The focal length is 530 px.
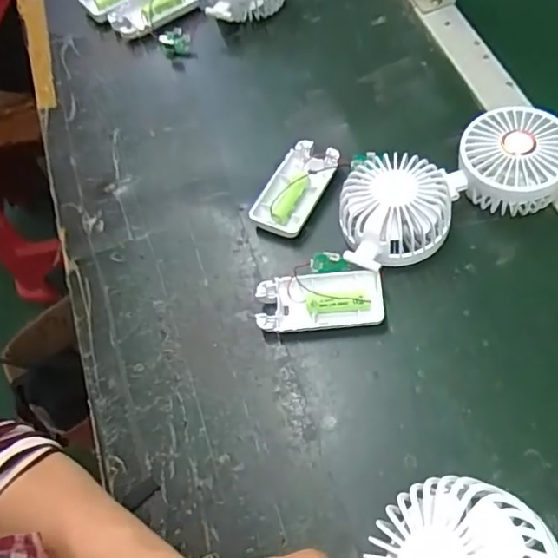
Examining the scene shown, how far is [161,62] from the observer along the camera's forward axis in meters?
0.609

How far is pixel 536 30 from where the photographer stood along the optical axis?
853mm

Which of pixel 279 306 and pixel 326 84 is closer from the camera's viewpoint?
pixel 279 306

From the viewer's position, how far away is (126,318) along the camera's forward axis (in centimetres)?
43.7

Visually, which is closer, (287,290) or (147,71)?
(287,290)

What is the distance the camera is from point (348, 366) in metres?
0.382

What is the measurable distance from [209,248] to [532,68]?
72.7 centimetres

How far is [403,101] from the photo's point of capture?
521mm

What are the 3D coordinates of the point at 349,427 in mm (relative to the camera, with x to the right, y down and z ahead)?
(51, 106, 358)

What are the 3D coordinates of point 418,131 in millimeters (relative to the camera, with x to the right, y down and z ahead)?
(131, -132, 490)

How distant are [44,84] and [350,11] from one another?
1.053ft

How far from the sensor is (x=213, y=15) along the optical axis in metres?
0.597

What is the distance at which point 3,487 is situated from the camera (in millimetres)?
311

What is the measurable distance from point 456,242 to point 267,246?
6.17 inches

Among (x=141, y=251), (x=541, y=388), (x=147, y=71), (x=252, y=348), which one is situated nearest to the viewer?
(x=541, y=388)

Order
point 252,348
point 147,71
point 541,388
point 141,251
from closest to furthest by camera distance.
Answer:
point 541,388 < point 252,348 < point 141,251 < point 147,71

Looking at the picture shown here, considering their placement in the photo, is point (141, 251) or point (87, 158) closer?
point (141, 251)

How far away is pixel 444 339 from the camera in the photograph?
379 mm

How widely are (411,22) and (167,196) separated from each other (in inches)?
12.43

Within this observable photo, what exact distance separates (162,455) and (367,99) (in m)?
0.374

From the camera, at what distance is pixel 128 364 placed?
413 millimetres

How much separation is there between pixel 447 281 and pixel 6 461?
0.323m

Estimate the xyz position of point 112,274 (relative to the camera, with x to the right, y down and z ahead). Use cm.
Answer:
(-13.2, 0.1, 46.2)
